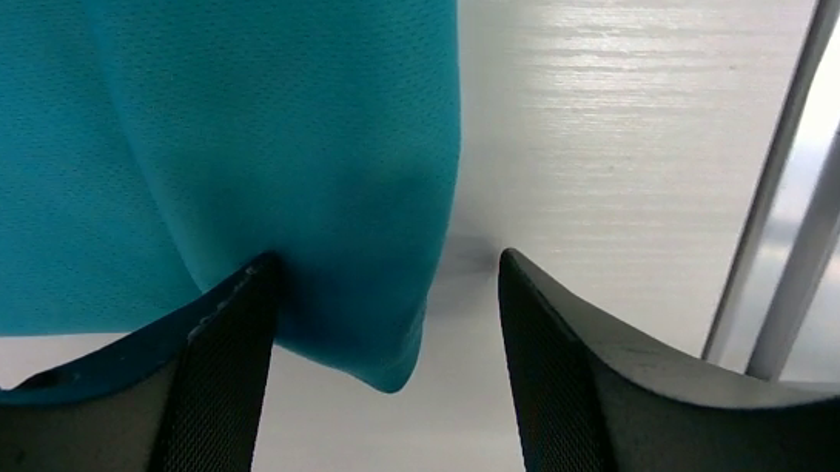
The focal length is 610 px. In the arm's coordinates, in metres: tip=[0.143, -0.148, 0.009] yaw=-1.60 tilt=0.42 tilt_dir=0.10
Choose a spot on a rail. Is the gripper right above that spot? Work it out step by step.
Rail: at (813, 170)
Going straight down, the gripper lands at: (382, 263)
Gap right in the picture: about 0.100 m
Gap up in the picture: about 0.024 m
Picture right, in the arm's axes = (cos(yaw), sin(yaw)) = (cos(-1.60), sin(-1.60)) = (-0.029, -1.000)
Picture up, in the arm's axes = (-sin(yaw), cos(yaw)) = (1.000, -0.029)
Move = gap right * picture right + gap up * picture up = 0.100 * (-0.029, -1.000) + 0.024 * (1.000, -0.029) = (0.021, -0.101) m
Goal = tip + move = (0.143, -0.148) + (0.021, -0.101) = (0.164, -0.249) m
Distance to move = sqrt(0.021^2 + (-0.101)^2) = 0.103 m
Lined up (within 0.02 m)? 0.103 >= 0.02, so no
